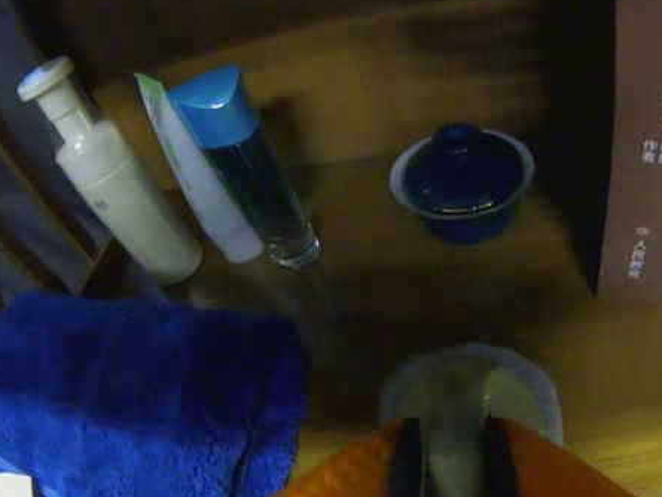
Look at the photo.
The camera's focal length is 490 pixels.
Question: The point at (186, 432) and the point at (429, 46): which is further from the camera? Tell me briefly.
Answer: Looks like the point at (429, 46).

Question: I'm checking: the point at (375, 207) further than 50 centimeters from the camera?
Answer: No.

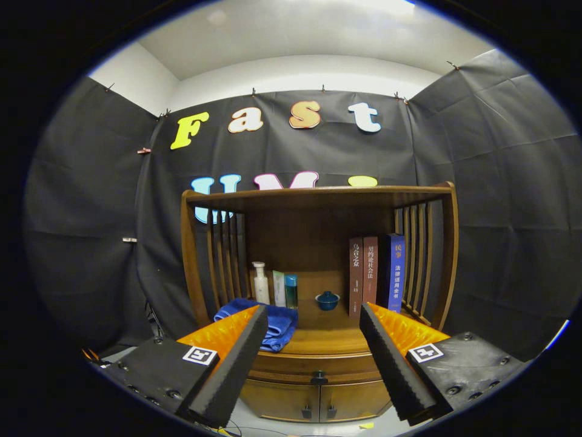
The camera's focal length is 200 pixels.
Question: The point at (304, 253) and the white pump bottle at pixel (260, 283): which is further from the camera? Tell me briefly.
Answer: Looks like the point at (304, 253).

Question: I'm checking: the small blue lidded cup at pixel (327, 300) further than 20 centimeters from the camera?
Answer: Yes.

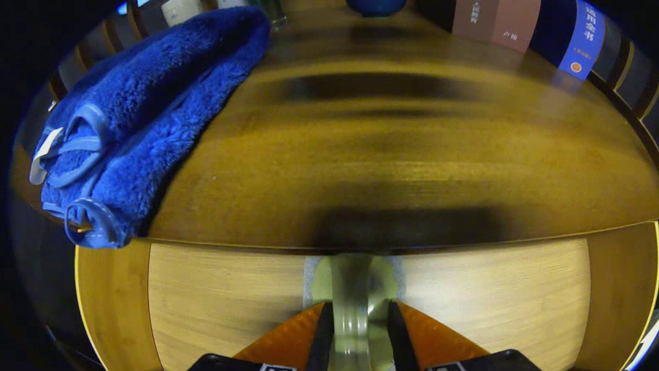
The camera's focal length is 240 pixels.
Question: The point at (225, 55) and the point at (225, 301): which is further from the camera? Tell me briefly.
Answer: Looks like the point at (225, 55).

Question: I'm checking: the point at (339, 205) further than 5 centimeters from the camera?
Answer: Yes.

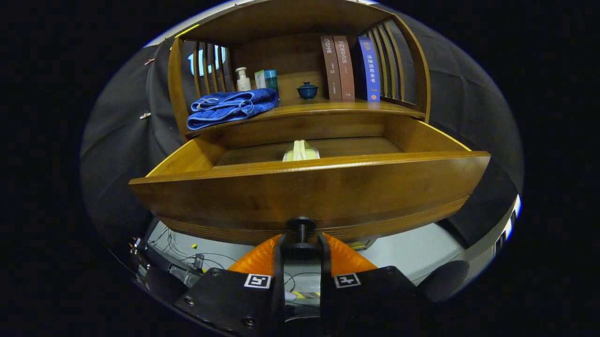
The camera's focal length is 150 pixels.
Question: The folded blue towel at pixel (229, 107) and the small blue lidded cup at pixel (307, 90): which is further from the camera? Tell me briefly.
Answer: Looks like the small blue lidded cup.

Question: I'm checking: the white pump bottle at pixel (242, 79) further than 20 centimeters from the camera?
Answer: Yes.

